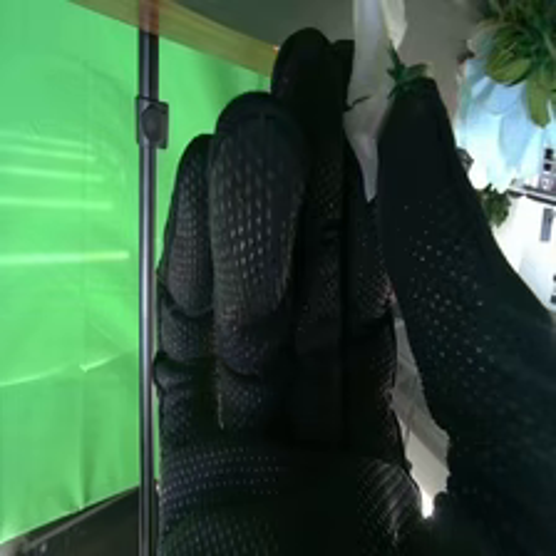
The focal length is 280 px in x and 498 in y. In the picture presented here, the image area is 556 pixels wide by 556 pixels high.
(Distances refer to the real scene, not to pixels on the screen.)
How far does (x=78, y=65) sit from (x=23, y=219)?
0.956 ft

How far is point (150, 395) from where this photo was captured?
0.402m

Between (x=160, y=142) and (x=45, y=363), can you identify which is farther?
(x=45, y=363)

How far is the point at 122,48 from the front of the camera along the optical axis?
2.872 ft

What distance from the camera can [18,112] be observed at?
2.473 feet

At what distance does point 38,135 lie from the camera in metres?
0.782

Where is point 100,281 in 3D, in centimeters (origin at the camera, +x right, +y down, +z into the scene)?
(-60.5, 1.0, 93.4)

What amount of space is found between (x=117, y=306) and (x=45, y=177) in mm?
304

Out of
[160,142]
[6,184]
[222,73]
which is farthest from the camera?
[222,73]

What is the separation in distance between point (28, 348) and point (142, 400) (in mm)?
702

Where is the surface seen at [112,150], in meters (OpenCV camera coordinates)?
(-0.543, -0.230, 0.901)

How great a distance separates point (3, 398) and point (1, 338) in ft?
0.342

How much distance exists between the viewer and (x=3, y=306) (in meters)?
0.786

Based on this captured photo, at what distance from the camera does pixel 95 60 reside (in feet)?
2.745

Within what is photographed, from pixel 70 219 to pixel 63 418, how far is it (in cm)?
37.6

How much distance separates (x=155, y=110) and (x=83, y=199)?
72.8 cm

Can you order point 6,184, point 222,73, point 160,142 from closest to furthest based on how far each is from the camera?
point 160,142 → point 6,184 → point 222,73

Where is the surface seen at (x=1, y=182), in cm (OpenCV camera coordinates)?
(-75.5, -14.3, 75.3)

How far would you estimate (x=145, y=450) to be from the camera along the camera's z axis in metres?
0.414

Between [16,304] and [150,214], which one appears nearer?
[150,214]

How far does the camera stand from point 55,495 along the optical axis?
3.110 feet

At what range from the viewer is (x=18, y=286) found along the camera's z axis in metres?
0.799

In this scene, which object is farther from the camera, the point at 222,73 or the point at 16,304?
the point at 222,73
